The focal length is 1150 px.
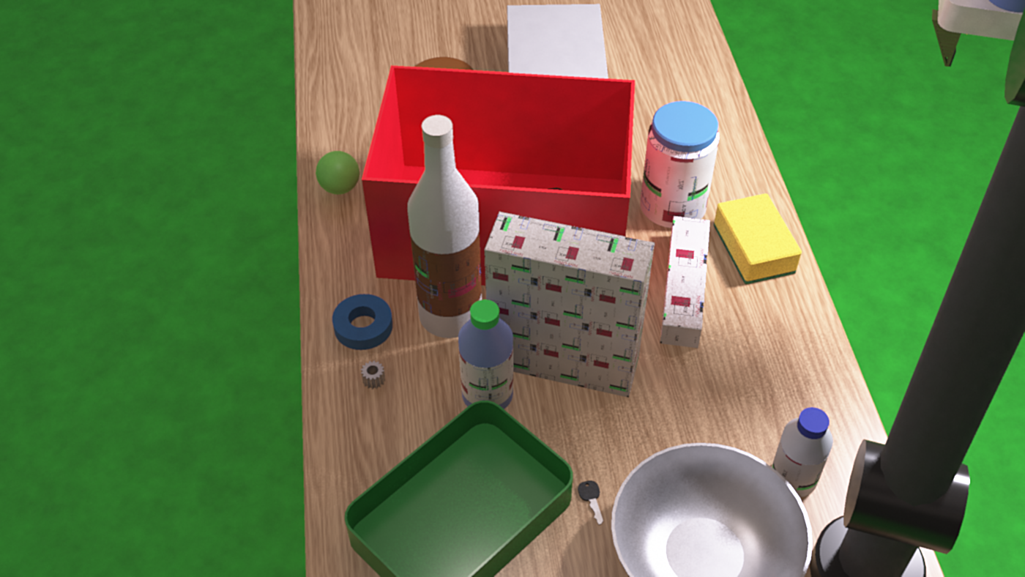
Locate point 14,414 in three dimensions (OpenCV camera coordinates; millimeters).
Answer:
(-970, 244, 2229)

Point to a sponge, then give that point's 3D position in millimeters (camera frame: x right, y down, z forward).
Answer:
(756, 239), at (298, -60, 1398)

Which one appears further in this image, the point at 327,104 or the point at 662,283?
the point at 327,104

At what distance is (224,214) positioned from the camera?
101.18 inches

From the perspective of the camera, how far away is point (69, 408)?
2.236 metres

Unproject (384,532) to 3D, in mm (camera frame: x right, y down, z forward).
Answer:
(-133, 253, 1187)

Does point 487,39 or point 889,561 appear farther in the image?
point 487,39

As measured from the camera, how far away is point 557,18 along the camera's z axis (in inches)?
64.63

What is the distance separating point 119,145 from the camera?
8.909ft

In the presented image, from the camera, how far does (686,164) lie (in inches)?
53.97

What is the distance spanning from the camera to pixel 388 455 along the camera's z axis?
1251 millimetres

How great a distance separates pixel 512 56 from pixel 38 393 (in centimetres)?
126.7

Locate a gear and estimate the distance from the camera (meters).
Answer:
[373, 375], 1.295 meters

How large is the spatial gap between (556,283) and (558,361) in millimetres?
133

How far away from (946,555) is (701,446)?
106.1 centimetres

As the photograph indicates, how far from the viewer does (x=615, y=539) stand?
112.2 centimetres

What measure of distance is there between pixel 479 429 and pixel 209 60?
194.9cm

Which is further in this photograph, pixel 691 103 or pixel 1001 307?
pixel 691 103

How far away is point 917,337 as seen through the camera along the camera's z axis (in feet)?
7.680
